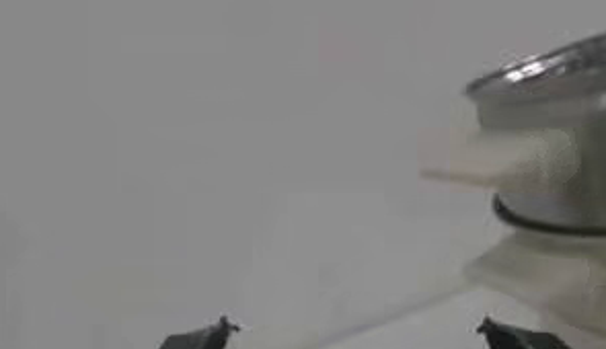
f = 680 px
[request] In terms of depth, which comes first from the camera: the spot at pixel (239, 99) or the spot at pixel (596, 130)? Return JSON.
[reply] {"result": "spot at pixel (596, 130)"}
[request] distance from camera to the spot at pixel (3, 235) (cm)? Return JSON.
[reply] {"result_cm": 59.1}
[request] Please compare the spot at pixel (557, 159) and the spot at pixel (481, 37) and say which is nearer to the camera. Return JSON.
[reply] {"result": "spot at pixel (557, 159)"}
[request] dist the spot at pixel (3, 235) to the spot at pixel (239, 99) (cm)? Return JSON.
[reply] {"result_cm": 23.9}
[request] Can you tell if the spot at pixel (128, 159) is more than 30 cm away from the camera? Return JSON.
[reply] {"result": true}
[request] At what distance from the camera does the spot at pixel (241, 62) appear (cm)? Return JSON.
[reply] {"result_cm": 62.8}
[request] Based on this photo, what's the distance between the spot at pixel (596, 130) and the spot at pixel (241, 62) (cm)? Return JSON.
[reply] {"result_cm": 40.3}
